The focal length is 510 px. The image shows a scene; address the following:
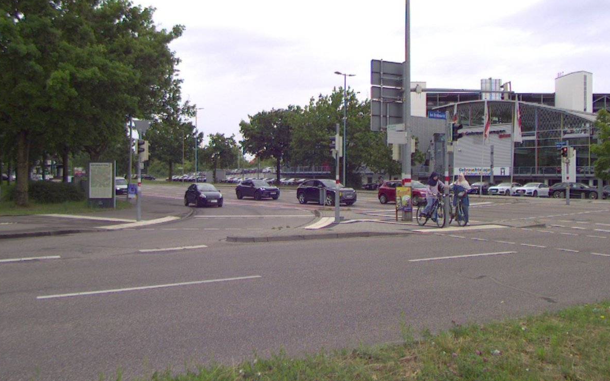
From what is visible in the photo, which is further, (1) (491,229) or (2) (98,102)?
(2) (98,102)

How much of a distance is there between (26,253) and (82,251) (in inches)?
37.7

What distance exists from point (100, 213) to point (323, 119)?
4458 cm

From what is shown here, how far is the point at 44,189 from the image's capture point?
28.8 m

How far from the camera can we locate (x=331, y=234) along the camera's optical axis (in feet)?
41.2

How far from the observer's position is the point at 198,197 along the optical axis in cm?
3135

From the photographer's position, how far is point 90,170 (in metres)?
24.8

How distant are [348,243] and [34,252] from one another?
6163 millimetres

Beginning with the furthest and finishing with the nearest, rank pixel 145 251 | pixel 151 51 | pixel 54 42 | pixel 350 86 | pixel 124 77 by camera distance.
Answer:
pixel 350 86, pixel 151 51, pixel 124 77, pixel 54 42, pixel 145 251

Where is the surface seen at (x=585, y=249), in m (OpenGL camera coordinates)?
(5.68, -1.15, -10.84)

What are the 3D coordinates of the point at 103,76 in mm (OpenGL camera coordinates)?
(-8832, 4789, -21375)

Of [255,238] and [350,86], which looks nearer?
[255,238]

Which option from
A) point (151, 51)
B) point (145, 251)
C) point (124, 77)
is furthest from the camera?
point (151, 51)

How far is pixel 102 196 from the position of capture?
81.7 ft

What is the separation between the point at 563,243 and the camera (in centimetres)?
1186

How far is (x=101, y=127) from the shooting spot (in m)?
28.0

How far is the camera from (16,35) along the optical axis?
1913 cm

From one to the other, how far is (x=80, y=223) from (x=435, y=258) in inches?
434

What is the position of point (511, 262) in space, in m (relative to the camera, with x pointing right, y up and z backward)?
(3.49, -1.17, -8.96)

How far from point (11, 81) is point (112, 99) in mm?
5311

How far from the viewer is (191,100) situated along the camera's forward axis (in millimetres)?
37835

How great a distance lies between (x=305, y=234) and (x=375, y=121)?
389 inches

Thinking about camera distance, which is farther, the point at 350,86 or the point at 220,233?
the point at 350,86
